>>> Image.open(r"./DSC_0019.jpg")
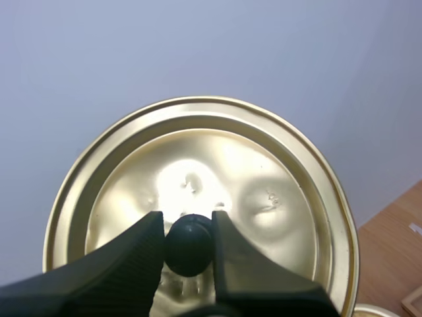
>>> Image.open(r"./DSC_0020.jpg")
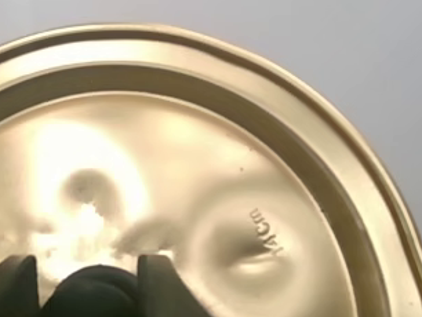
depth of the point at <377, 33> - 14.2 in.
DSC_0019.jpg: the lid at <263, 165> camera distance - 5.9 in.
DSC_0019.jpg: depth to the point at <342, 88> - 14.7 in.
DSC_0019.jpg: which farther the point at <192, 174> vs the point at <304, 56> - The point at <304, 56>.
